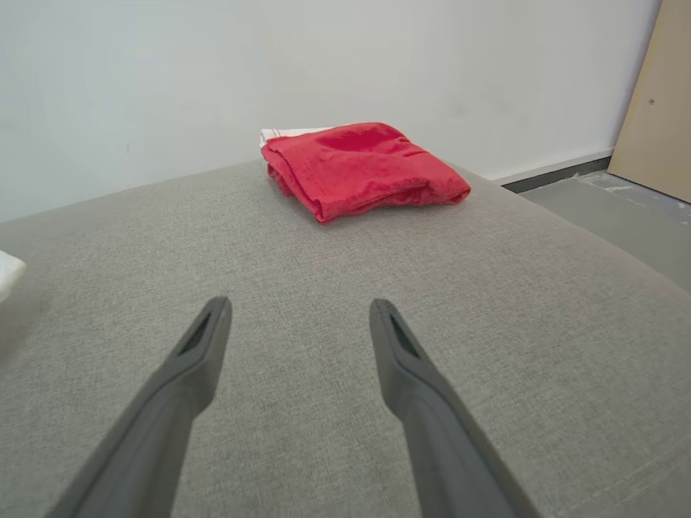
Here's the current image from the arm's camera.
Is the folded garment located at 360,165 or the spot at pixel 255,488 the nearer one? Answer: the spot at pixel 255,488
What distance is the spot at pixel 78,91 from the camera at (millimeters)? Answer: 543 millimeters
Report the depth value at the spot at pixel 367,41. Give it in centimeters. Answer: 70.1 centimeters
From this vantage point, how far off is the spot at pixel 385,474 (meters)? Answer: 0.155 meters
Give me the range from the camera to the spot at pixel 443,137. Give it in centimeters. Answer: 90.2 centimeters
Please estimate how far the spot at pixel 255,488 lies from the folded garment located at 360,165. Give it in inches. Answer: 9.4 inches
